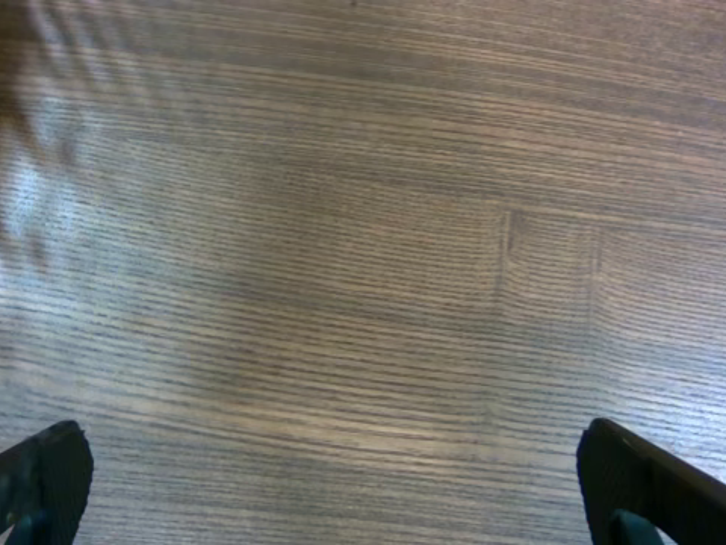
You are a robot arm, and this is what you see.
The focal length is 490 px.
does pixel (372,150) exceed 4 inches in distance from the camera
yes
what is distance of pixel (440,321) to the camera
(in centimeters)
approximately 18.1 centimeters
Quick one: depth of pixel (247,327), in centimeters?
approximately 17.1 centimeters
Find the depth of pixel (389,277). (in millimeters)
approximately 181 millimeters
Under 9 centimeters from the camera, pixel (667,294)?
no
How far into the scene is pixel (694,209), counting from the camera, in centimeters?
approximately 20.3 centimeters
